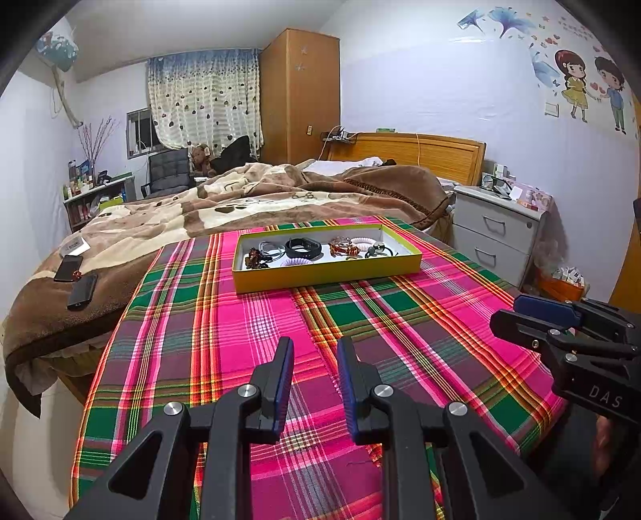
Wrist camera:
The depth of pixel (364,255) is forty-two centimetres.
From the viewpoint of this photo, pixel (203,431) is six centimetres away.
Measured from the camera, pixel (324,445) is fifteen centimetres away.
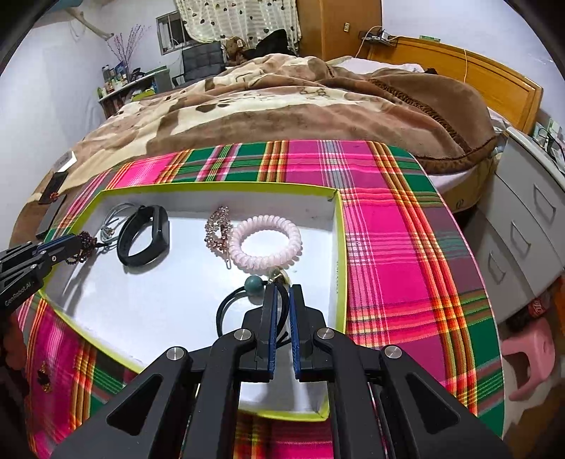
The depth of pixel (163,200) is twenty centimetres.
From the viewpoint of this photo, pixel (449,220) is seventeen centimetres away.
Measured from the camera, pixel (453,285) is thirteen centimetres away.
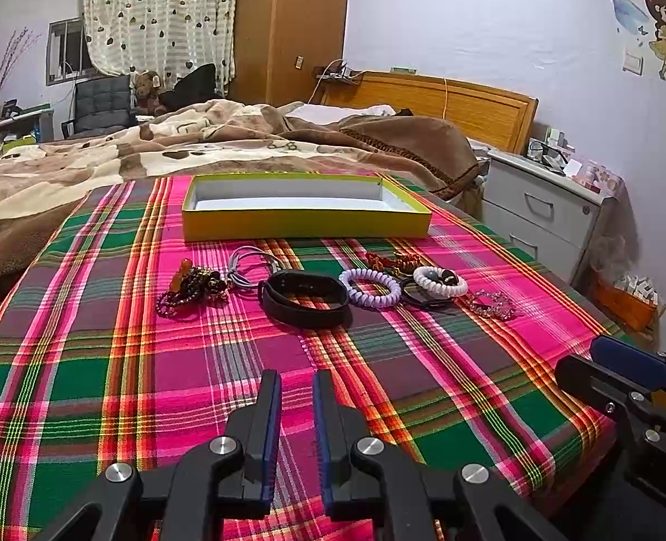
The depth of pixel (464,390) is twenty centimetres.
From the viewpoint of this photo, pixel (461,340) is twenty-four centimetres away.
Measured from the camera, pixel (535,383) is twenty-one centimetres away.
